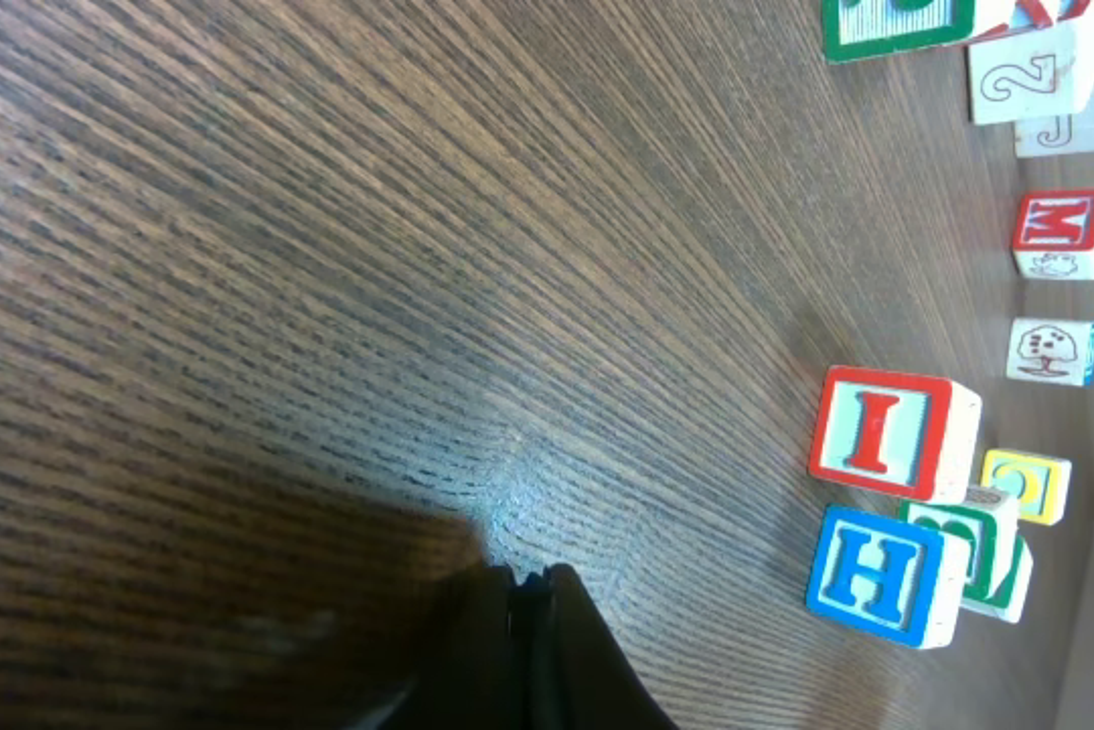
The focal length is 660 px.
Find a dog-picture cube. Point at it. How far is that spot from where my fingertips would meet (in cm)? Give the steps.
Where the fingertips would meet: pixel (524, 600), depth ≈ 9.5 cm
Dog-picture cube: pixel (1050, 343), depth ≈ 29.4 cm
Forward = object depth - fingertip depth = 29.4 - 9.5 = 19.9 cm
Right of the fingertips ≈ 23.6 cm
Down from the fingertips ≈ -4.4 cm
Total distance = √(forward² + right² + down²) = √(19.9² + 23.6² + (-4.4)²) = 31.2 cm
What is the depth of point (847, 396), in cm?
16.5
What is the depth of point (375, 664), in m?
0.085
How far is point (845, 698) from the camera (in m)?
0.216
